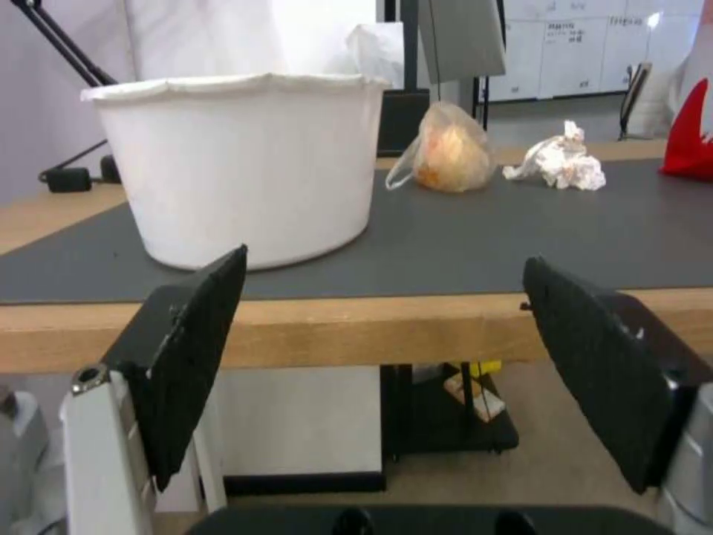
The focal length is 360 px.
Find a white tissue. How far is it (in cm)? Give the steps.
Location: (374, 45)
Edges: (352, 55), (403, 55)
Size in the image = 403 - 352 = 51 px
Physical size ≈ 9.9 cm
Distance from the camera = focal length · physical size / size in the image = 360 · 9.9 / 51 = 69.9 cm
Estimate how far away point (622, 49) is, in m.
2.722
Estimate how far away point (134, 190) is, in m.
0.238
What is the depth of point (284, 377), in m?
1.015
